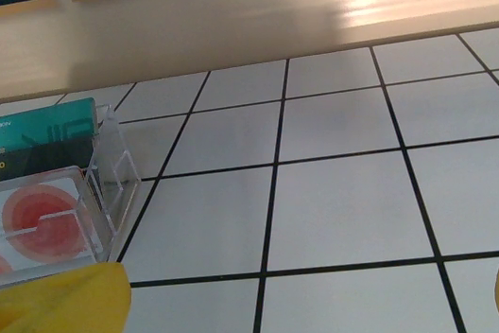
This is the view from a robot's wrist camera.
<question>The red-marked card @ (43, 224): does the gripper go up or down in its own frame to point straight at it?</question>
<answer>down</answer>
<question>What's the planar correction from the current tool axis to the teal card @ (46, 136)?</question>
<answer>0.195 m left, 0.049 m down</answer>
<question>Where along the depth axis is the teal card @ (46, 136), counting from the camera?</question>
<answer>0.279 m</answer>
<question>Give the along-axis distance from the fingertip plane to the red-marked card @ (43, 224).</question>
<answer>0.111 m</answer>
